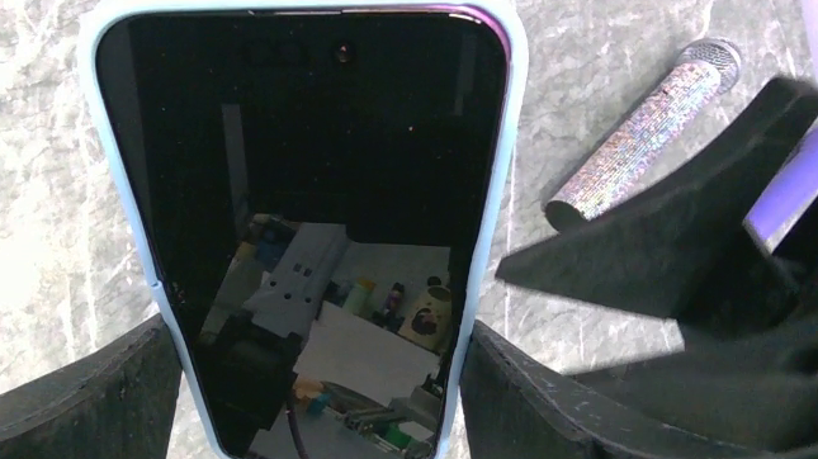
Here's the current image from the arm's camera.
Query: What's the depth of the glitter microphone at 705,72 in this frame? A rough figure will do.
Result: 44 centimetres
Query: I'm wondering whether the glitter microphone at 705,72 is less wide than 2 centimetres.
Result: No
